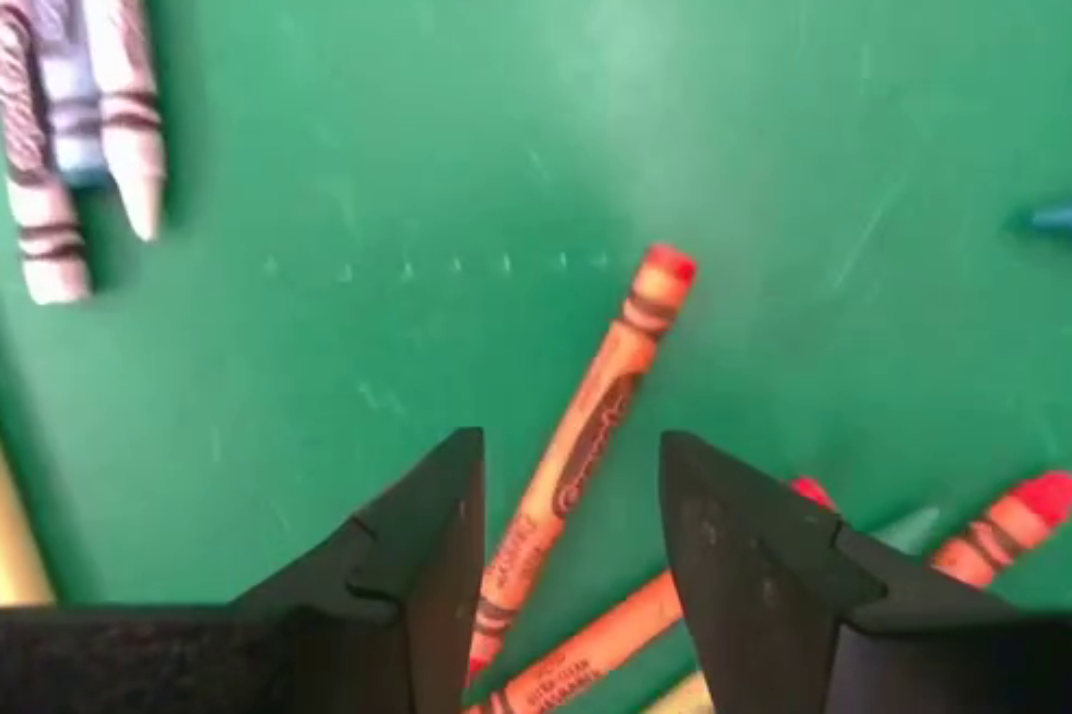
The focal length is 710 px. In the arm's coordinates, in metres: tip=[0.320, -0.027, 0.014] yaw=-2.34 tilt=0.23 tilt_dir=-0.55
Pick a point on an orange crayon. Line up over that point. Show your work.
Orange crayon: at (586, 445)
Going straight down, the gripper lands at: (573, 438)
Error right in the picture ≈ 0.003 m
Error up in the picture ≈ -0.001 m
Picture right, in the arm's axes = (cos(yaw), sin(yaw)) = (cos(-2.34), sin(-2.34)) = (-0.696, -0.718)
Picture up, in the arm's axes = (-sin(yaw), cos(yaw)) = (0.718, -0.696)
Move = error right × picture right + error up × picture up = 0.003 × (-0.696, -0.718) + (-0.001) × (0.718, -0.696) = (-0.003, -0.001) m
Goal = tip + move = (0.320, -0.027) + (-0.003, -0.001) = (0.317, -0.028) m
Distance to move = √((-0.003)² + (-0.001)²) = 0.003 m
Already lined up (within 0.02 m)? 0.003 < 0.02, so yes
